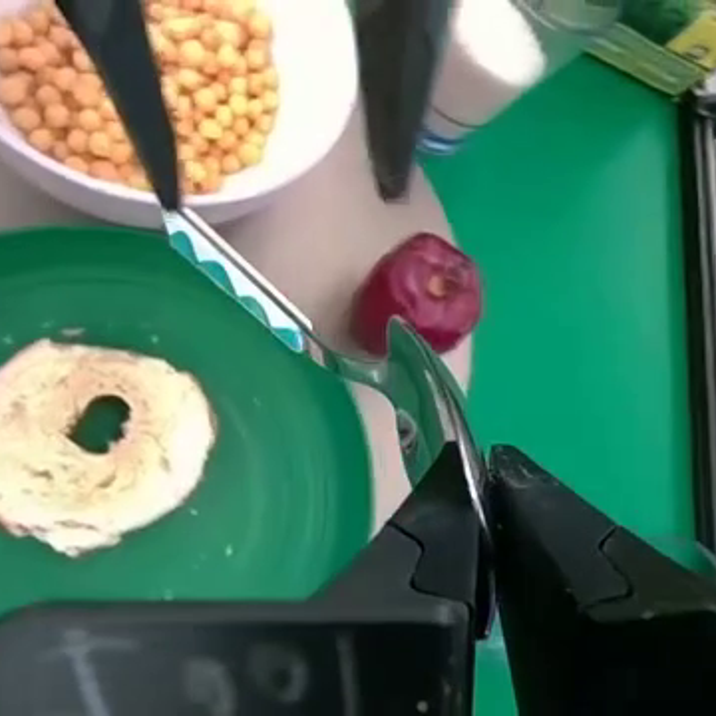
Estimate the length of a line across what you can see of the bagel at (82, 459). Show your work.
Actual size ≈ 9.1 cm
Endpoints: (53, 547), (118, 351)
Size in pixels = √((118 - 53)² + (547 - 351)²) = 206 px
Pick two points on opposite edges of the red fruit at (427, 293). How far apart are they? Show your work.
Actual size ≈ 6.5 cm
Endpoints: (357, 293), (480, 293)
Size in pixels = 480 - 357 = 123 px
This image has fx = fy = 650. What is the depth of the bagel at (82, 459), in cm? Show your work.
Depth = focal length × actual size / size in pixels = 650 × 9.1 / 206 = 28.7 cm
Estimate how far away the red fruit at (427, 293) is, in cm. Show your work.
Depth = focal length × actual size / size in pixels = 650 × 6.5 / 123 = 34.3 cm
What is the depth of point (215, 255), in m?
0.13
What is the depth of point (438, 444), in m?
0.11
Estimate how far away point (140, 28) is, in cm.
13.2
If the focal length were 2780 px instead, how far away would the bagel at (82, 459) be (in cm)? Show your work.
Depth = focal length × actual size / size in pixels = 2780 × 9.1 / 206 = 122.8 cm
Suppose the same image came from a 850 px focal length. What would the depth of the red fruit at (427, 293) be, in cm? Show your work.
Depth = focal length × actual size / size in pixels = 850 × 6.5 / 123 = 44.9 cm
